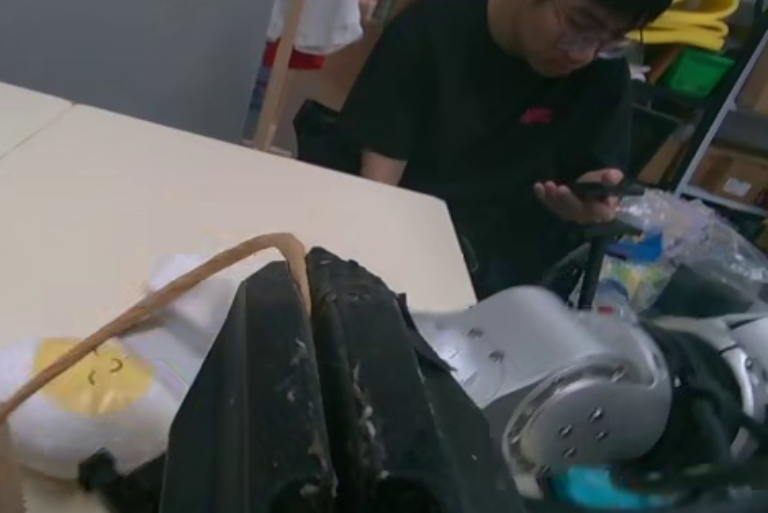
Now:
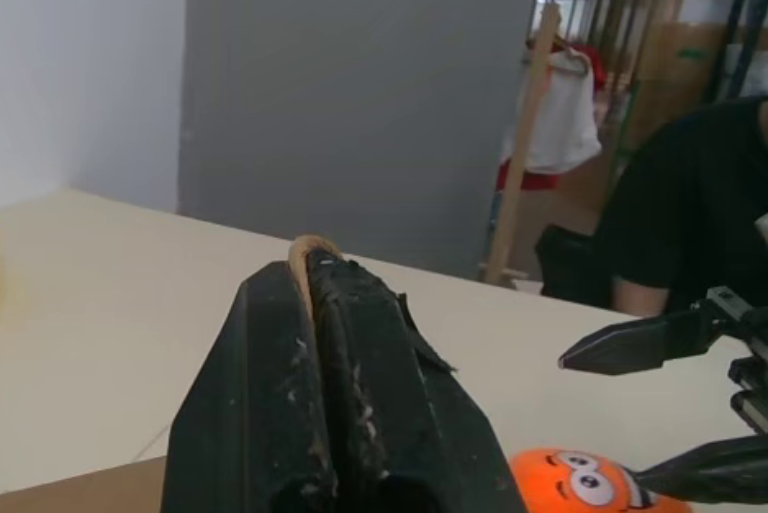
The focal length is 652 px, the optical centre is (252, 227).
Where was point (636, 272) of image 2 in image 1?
[383, 146]
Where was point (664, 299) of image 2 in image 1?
[402, 169]
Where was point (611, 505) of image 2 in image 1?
hidden
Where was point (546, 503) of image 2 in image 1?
hidden
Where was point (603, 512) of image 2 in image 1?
hidden
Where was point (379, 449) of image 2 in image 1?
on the gripper
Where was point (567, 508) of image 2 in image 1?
hidden
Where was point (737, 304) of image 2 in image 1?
moved
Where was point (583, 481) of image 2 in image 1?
hidden
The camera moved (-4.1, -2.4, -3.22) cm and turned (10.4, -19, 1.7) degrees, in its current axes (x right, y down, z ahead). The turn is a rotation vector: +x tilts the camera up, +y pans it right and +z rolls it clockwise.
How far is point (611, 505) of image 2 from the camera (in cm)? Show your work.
Same point in image 1: hidden, so can't triangulate
Estimated depth ≈ 31.5 cm
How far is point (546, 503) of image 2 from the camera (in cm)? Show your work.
Same point in image 1: hidden, so can't triangulate
Estimated depth ≈ 32.2 cm
